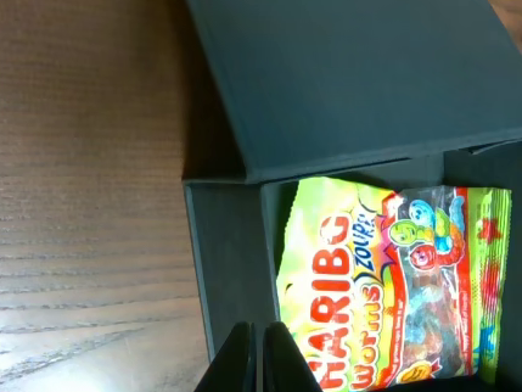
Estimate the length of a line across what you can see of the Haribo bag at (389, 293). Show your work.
Physical span ≈ 12.4 cm
Endpoints: (384, 386), (396, 192)
Span in pixels = √((396 - 384)² + (386 - 192)²) = 194 px
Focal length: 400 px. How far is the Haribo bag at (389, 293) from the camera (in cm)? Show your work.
Depth = focal length × physical span / span in pixels = 400 × 12.4 / 194 = 25.6 cm
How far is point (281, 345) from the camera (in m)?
0.078
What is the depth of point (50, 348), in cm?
18.2
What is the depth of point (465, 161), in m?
0.271
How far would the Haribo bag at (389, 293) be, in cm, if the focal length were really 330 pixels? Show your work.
Depth = focal length × physical span / span in pixels = 330 × 12.4 / 194 = 21.1 cm
